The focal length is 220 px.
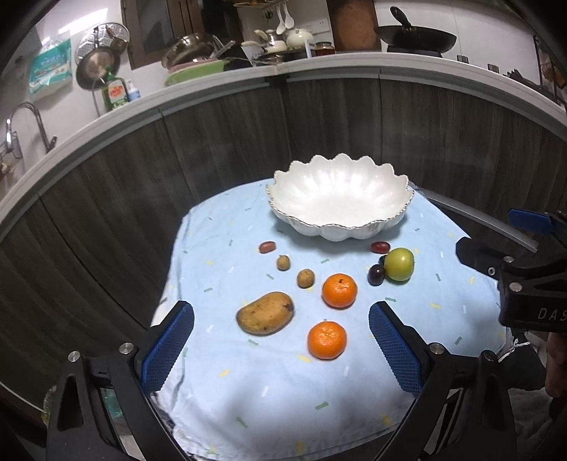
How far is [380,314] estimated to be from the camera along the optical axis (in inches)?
3.76

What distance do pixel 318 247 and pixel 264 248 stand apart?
0.092 m

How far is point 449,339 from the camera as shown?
7.62 inches

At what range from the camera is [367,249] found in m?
0.346

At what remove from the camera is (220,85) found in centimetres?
51.5

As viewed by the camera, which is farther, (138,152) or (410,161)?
(410,161)

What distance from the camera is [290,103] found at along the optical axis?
2.229 feet

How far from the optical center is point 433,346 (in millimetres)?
63

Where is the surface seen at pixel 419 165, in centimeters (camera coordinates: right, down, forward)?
(39.3, -21.6, 49.7)

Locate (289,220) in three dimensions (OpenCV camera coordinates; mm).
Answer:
(14, -33, 342)

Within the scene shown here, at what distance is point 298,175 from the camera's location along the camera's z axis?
490mm

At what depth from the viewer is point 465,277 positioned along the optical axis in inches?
9.83

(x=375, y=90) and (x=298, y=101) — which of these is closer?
(x=375, y=90)

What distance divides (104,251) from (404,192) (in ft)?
2.422

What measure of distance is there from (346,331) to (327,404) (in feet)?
0.312

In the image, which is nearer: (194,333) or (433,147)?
(194,333)

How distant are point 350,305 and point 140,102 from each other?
2.022ft
